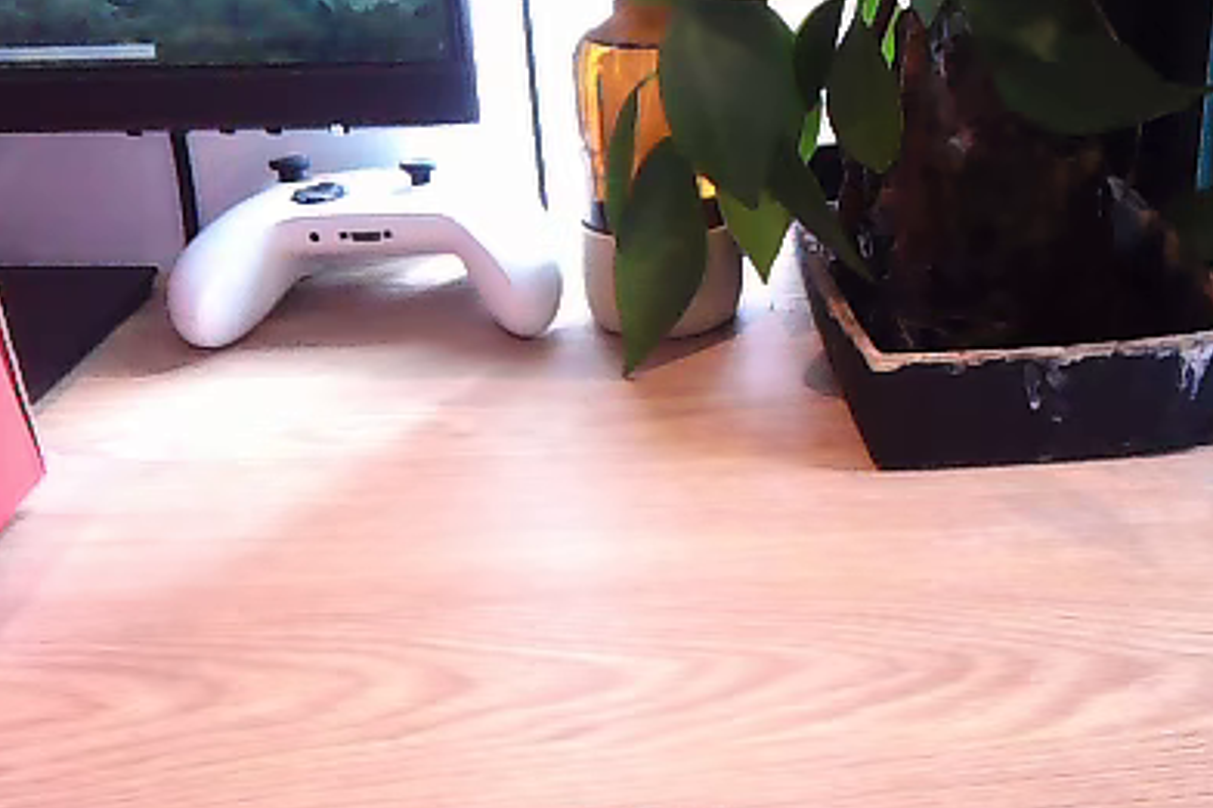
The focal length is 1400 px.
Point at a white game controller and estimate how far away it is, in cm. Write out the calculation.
Pixel: (301, 224)
Edges: (182, 254), (550, 243)
Size in pixels = sqrt((550 - 182)^2 + (254 - 243)^2) = 368 px
True size ≈ 14.6 cm
Depth = focal length * true size / size in pixels = 1400 * 14.6 / 368 = 55.5 cm
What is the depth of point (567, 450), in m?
0.477
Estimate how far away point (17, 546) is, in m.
0.444
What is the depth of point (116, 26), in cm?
42.6
